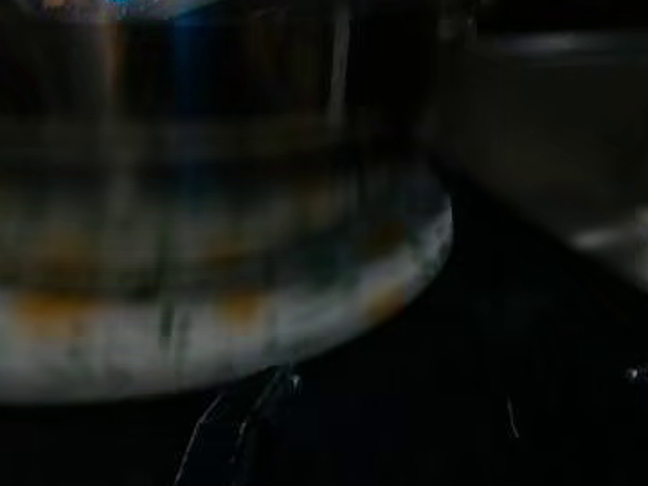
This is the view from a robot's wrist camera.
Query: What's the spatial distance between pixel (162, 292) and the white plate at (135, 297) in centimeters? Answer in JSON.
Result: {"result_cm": 0.7}
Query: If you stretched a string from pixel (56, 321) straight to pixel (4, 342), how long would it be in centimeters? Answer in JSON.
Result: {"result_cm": 1.2}
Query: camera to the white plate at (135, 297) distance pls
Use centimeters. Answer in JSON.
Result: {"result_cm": 18.9}
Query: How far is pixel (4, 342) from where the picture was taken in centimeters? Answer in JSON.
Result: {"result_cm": 17.6}
